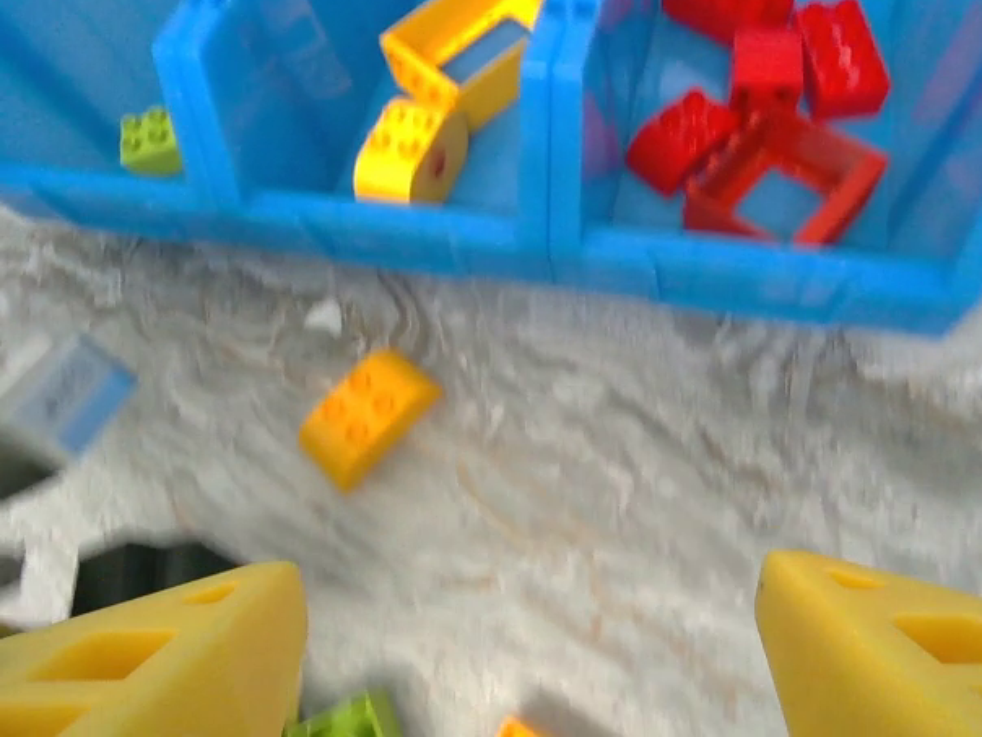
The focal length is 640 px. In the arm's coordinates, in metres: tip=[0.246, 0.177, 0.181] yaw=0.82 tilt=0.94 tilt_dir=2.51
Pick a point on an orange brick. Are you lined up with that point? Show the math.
Orange brick: pixel (369, 417)
Where the gripper would land if lowered straight down: (603, 642)
Offset right in the image ~ -0.090 m
Offset up in the image ~ 0.089 m
Image right, in the arm's axes = (cos(yaw), sin(yaw)) = (cos(0.82), sin(0.82)) = (0.682, 0.731)
Image up, in the arm's axes = (-sin(yaw), cos(yaw)) = (-0.731, 0.682)
Move = offset right * image right + offset up * image up = -0.090 * (0.682, 0.731) + 0.089 * (-0.731, 0.682) = (-0.126, -0.005) m
Target = tip + move = (0.246, 0.177) + (-0.126, -0.005) = (0.120, 0.172) m
Distance to move = sqrt((-0.126)**2 + (-0.005)**2) = 0.126 m
Lined up (within 0.02 m)? 0.126 >= 0.02, so no
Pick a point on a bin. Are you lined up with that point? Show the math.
Bin: pixel (537, 241)
Where the gripper would land if lowered straight down: (603, 642)
Offset right in the image ~ -0.010 m
Offset up in the image ~ 0.140 m
Image right, in the arm's axes = (cos(yaw), sin(yaw)) = (cos(0.82), sin(0.82)) = (0.682, 0.731)
Image up, in the arm's axes = (-sin(yaw), cos(yaw)) = (-0.731, 0.682)
Move = offset right * image right + offset up * image up = -0.010 * (0.682, 0.731) + 0.140 * (-0.731, 0.682) = (-0.109, 0.088) m
Target = tip + move = (0.246, 0.177) + (-0.109, 0.088) = (0.137, 0.265) m
Distance to move = sqrt((-0.109)**2 + 0.088**2) = 0.140 m
Lined up (within 0.02 m)? 0.140 >= 0.02, so no
